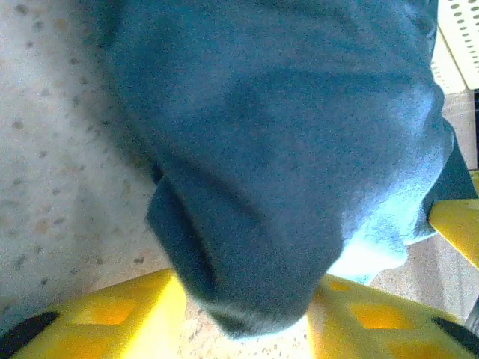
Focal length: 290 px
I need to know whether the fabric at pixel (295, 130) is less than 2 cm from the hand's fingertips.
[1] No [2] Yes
[1] No
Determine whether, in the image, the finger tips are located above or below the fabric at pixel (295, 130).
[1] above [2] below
[2] below
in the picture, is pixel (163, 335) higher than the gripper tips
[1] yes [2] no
[2] no
